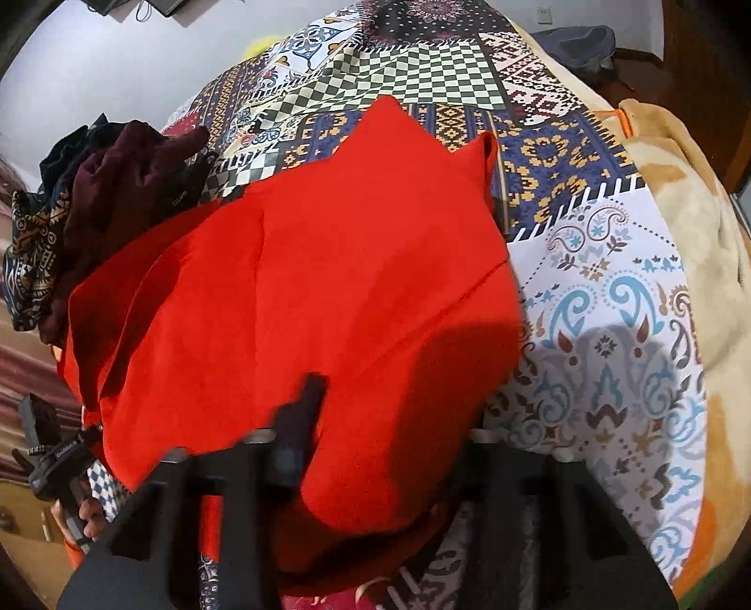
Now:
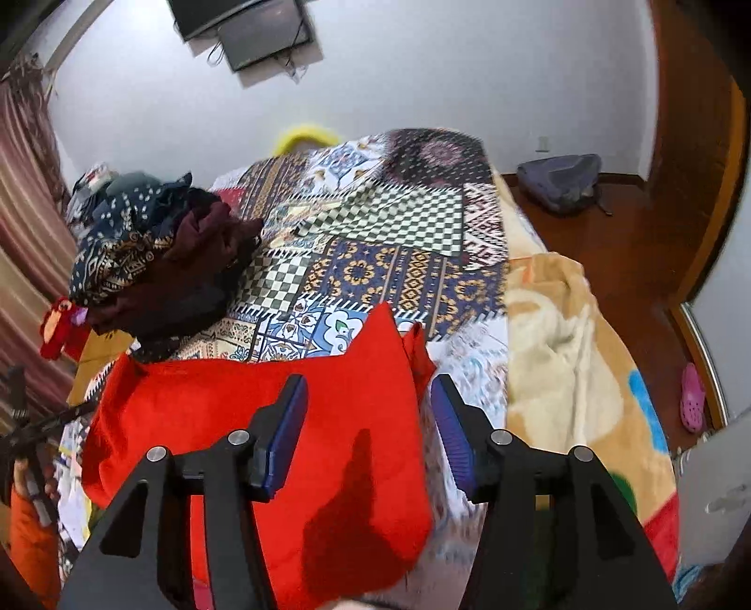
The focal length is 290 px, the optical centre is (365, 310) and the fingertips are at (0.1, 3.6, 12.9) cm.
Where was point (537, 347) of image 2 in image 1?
[713, 251]
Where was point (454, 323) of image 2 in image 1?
[541, 204]
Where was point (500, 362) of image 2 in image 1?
[676, 285]
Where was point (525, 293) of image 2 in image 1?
[651, 150]
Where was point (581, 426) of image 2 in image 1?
out of view
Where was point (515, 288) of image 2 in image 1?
[631, 141]
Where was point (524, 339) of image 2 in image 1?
[693, 231]
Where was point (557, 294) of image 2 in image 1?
[683, 157]
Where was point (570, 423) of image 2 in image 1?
out of view
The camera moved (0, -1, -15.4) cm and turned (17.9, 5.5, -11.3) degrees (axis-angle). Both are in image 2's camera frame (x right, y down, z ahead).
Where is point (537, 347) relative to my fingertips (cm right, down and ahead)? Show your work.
Same point in image 1: (713, 251)
Lens distortion: too large to triangulate
Depth by eye: about 22.3 cm
Right of the camera: about 15.3 cm
Down from the camera: about 3.3 cm
Offset = (right, down, depth) - fingertips = (15.3, 3.3, 22.3) - (0.1, 3.6, 12.9) = (15.2, -0.3, 9.4) cm
Would the fingertips close on that exact spot? no
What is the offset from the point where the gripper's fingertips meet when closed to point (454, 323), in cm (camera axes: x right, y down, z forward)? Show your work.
Same point in image 1: (541, 204)
Lens distortion: too large to triangulate
Depth by eye: about 32.3 cm
Right of the camera: about 10.2 cm
Down from the camera: about 1.5 cm
Offset = (right, down, depth) - fingertips = (10.2, 1.5, 32.3) - (0.1, 3.6, 12.9) = (10.1, -2.1, 19.4) cm
Would the fingertips close on that exact spot? no
